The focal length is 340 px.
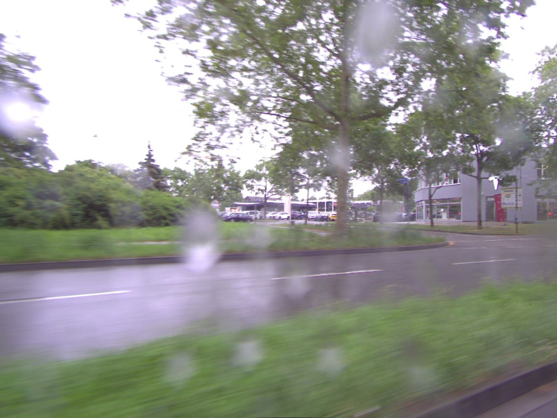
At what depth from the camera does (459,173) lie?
4376cm

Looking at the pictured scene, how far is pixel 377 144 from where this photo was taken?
27.2m

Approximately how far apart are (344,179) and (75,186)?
54.7 feet

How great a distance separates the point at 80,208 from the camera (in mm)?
21053

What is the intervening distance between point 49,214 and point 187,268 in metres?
14.2

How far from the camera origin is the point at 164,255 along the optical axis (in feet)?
30.5

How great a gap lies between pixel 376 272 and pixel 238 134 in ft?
35.4

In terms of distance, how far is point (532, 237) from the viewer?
665 inches

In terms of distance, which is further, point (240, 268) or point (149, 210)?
point (149, 210)

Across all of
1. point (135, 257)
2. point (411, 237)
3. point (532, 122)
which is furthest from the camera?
point (532, 122)

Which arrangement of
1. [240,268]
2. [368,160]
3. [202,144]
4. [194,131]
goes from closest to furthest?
[240,268] < [194,131] < [202,144] < [368,160]

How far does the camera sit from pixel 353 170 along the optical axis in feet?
137

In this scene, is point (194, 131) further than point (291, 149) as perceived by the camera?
No

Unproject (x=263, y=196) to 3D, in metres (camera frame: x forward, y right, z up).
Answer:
(62.49, -2.69, 2.17)

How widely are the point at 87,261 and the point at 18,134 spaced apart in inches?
250

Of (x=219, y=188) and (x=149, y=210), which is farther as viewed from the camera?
(x=219, y=188)

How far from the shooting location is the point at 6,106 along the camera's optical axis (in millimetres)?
10671

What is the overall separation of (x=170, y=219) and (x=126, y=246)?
18.0 meters

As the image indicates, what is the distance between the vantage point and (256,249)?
1042 cm

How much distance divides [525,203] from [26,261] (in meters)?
45.4

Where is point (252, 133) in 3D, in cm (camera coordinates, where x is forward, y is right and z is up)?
(1743, -130, 364)

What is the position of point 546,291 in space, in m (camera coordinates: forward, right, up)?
(4.67, 3.76, -1.11)

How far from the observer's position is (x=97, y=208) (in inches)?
859
